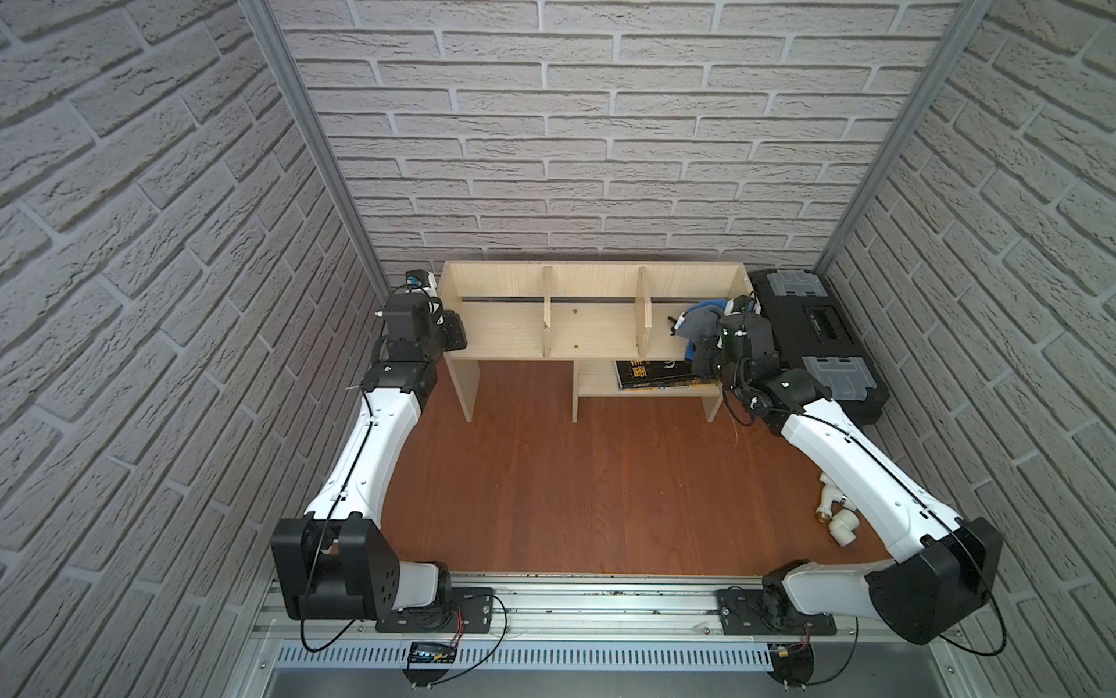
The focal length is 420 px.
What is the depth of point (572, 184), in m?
0.968
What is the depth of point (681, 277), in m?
0.836
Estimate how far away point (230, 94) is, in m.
0.665
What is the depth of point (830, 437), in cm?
49.3
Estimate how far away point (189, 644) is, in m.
0.611
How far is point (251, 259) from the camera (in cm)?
71.1
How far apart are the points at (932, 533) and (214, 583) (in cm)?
95.8
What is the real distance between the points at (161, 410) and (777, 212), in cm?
121.5
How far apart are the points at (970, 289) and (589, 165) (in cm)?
74.4
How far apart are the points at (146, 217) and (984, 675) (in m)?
1.423
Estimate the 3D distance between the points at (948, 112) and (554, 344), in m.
0.835
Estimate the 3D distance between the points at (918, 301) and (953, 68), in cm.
41.3
